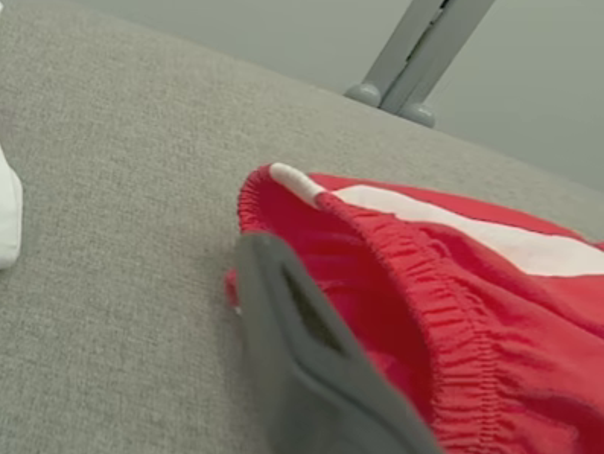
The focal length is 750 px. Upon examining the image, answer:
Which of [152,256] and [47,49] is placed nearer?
[152,256]

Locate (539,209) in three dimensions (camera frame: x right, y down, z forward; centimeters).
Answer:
(12.8, -1.0, 47.4)

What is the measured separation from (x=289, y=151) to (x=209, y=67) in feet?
0.280

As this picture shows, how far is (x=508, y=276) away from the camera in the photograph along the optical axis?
0.278 metres

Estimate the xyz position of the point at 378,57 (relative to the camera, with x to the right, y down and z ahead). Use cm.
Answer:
(7.9, -18.9, 87.9)

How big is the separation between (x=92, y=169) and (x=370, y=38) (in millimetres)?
618

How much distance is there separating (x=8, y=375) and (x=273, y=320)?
0.473ft

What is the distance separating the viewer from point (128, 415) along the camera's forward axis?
21.9 centimetres

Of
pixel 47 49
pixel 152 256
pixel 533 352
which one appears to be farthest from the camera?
pixel 47 49

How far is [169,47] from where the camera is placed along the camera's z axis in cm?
43.4

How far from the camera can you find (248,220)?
261mm

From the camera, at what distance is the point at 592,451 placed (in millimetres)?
230

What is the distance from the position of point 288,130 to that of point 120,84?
3.72 inches

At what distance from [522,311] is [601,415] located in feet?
0.107

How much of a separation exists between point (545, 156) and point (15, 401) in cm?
85.6

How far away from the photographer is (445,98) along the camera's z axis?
0.919m

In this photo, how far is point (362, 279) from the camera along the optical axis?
261 millimetres

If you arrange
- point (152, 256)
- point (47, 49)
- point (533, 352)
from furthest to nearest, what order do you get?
point (47, 49) > point (152, 256) > point (533, 352)

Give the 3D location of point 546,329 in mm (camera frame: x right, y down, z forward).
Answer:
(67, 29, 242)

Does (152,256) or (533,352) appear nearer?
(533,352)

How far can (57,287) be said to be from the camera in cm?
23.9

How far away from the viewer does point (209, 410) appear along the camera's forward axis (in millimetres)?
236
